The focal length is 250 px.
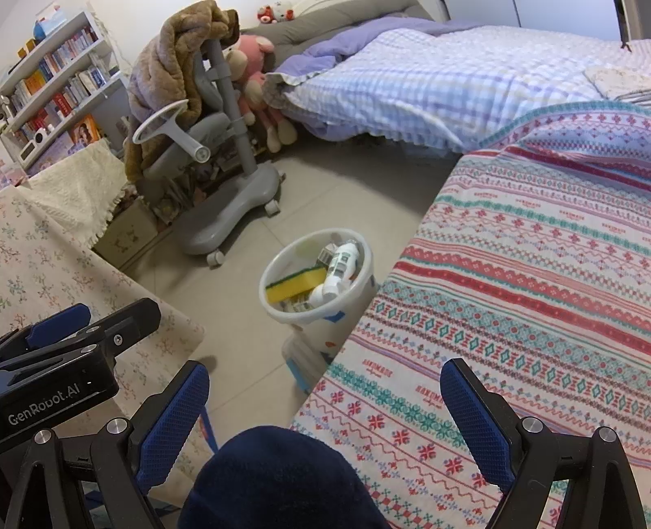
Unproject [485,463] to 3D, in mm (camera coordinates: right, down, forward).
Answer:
(50, 61, 58)

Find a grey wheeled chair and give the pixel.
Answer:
(235, 205)

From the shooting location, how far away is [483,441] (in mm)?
62

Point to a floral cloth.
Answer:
(53, 277)

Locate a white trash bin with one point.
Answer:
(358, 287)

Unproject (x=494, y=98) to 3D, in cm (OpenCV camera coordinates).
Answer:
(32.7, -33.0, 36.7)

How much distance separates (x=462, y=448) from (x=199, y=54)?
114.2 centimetres

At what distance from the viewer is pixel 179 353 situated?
0.61 m

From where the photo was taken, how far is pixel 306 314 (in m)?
0.37

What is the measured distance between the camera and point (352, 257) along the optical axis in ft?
1.33

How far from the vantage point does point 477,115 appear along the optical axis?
0.42m

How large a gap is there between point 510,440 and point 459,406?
0.099ft

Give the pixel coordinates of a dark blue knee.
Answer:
[281, 480]

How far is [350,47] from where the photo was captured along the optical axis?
2.663 feet

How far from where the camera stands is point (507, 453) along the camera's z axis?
0.05m

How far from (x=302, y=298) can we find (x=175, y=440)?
35.1 centimetres

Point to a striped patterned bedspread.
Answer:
[529,309]

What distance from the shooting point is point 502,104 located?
354 millimetres
